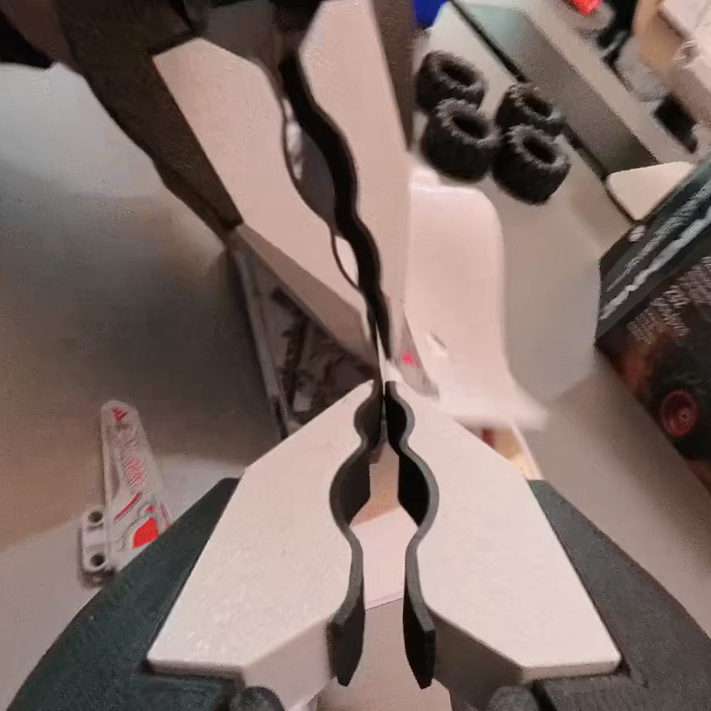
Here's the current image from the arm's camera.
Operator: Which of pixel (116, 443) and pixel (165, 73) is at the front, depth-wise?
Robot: Pixel (165, 73)
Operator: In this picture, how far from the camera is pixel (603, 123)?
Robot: Around 513 millimeters
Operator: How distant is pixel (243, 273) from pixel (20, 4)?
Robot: Around 116 millimeters
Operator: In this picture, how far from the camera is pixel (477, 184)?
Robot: Around 382 millimeters
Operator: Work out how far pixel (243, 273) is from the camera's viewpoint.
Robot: Around 258 millimeters
